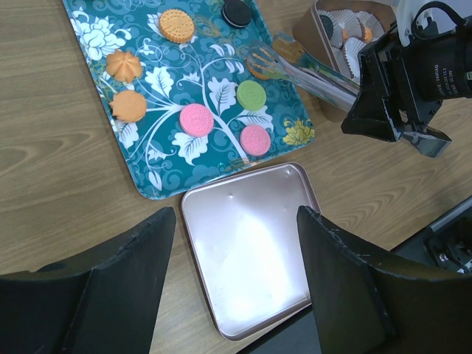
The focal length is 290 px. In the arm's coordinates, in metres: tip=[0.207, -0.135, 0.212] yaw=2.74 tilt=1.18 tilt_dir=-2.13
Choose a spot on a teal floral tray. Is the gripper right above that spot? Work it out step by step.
Teal floral tray: at (202, 70)
Spot straight below the gripper: (176, 238)
Gap right in the picture ≈ 0.023 m
Gap up in the picture ≈ 0.227 m
Picture right, in the arm's axes = (cos(yaw), sin(yaw)) = (cos(2.74), sin(2.74)) = (-0.920, 0.391)
Picture up, in the arm's axes = (-sin(yaw), cos(yaw)) = (-0.391, -0.920)
Move = gap right × picture right + gap up × picture up = 0.023 × (-0.920, 0.391) + 0.227 × (-0.391, -0.920) = (-0.110, -0.200) m
Target = tip + move = (0.207, -0.135) + (-0.110, -0.200) = (0.097, -0.335) m
Length of the move = √((-0.110)² + (-0.200)²) = 0.228 m
Lined up (within 0.02 m)? 0.228 ≥ 0.02, so no
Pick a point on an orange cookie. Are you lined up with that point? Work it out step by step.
Orange cookie: at (175, 23)
Spot straight below the gripper: (176, 238)
Gap right in the picture ≈ -0.018 m
Gap up in the picture ≈ 0.283 m
Picture right, in the arm's axes = (cos(yaw), sin(yaw)) = (cos(2.74), sin(2.74)) = (-0.920, 0.391)
Picture up, in the arm's axes = (-sin(yaw), cos(yaw)) = (-0.391, -0.920)
Move = gap right × picture right + gap up × picture up = -0.018 × (-0.920, 0.391) + 0.283 × (-0.391, -0.920) = (-0.094, -0.267) m
Target = tip + move = (0.207, -0.135) + (-0.094, -0.267) = (0.113, -0.402) m
Length of the move = √((-0.094)² + (-0.267)²) = 0.283 m
Lined up (within 0.02 m)? 0.283 ≥ 0.02, so no
